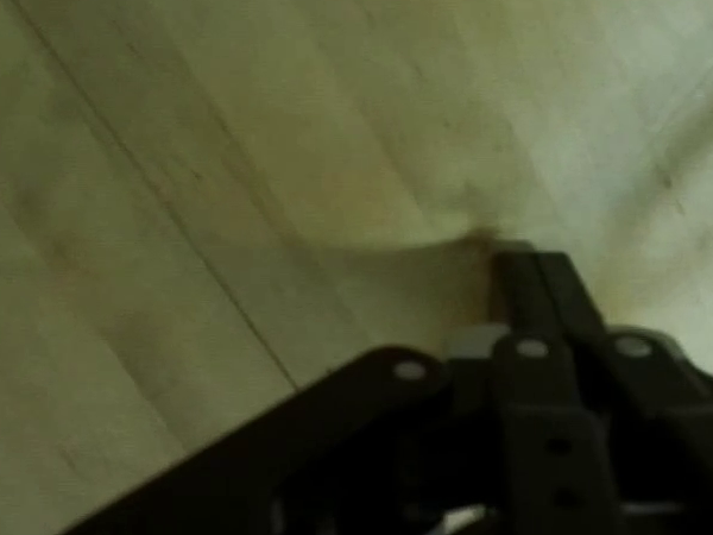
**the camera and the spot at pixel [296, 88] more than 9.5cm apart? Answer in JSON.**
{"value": true}

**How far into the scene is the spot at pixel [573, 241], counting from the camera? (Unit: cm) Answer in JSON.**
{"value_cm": 17.3}

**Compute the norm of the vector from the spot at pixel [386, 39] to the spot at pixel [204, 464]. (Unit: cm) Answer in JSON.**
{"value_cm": 9.2}

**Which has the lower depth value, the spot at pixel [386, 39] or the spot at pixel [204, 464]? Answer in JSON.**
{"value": "spot at pixel [204, 464]"}

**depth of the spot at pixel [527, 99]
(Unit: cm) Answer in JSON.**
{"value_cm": 16.5}

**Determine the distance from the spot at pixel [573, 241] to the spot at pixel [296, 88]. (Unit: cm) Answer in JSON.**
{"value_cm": 6.2}

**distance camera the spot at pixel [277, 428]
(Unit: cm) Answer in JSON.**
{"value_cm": 10.8}

